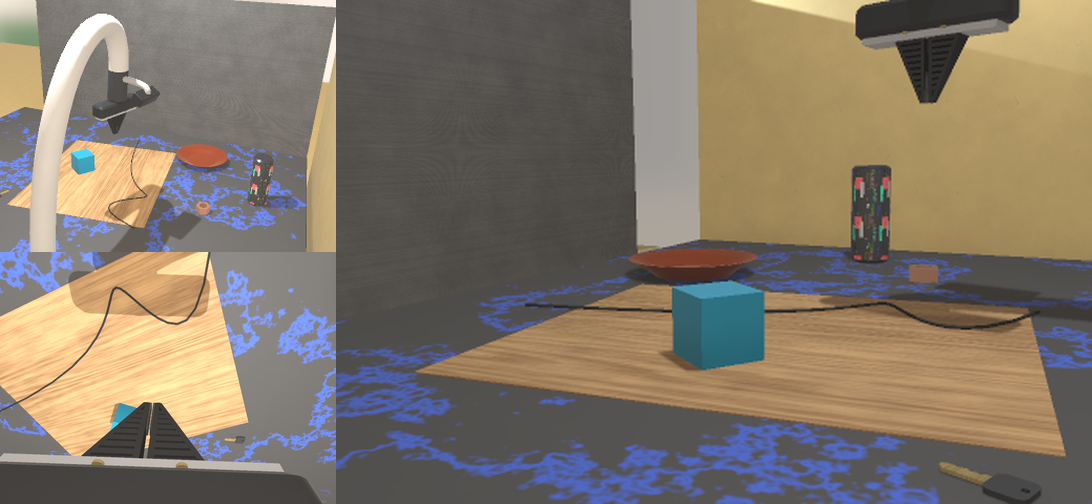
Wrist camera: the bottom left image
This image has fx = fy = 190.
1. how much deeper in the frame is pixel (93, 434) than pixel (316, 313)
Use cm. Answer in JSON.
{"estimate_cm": 14.1}
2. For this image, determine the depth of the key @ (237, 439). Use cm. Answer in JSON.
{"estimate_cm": 43.0}
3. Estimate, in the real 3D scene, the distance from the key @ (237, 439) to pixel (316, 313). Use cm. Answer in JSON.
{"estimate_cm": 28.1}
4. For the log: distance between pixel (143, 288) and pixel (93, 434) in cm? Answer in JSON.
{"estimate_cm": 32.4}
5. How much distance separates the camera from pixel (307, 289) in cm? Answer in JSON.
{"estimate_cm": 27.0}
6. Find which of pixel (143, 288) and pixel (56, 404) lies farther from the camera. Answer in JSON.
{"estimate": "pixel (56, 404)"}
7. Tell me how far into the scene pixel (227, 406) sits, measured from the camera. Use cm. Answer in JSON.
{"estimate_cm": 38.2}
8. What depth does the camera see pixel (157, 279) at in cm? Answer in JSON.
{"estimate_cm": 26.5}
